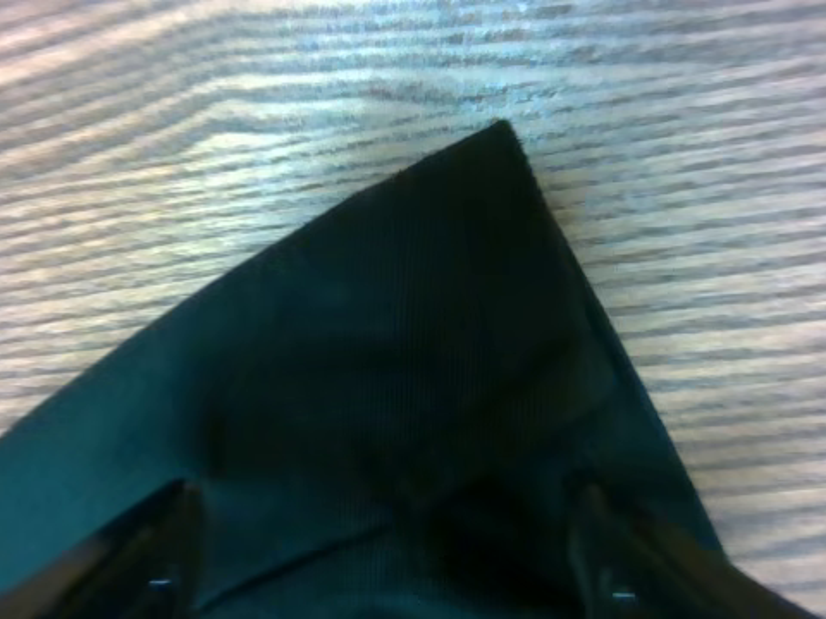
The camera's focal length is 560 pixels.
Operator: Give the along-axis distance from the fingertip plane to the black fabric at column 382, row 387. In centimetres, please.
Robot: 1.5
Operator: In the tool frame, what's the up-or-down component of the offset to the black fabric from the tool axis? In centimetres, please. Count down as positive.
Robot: -1.6
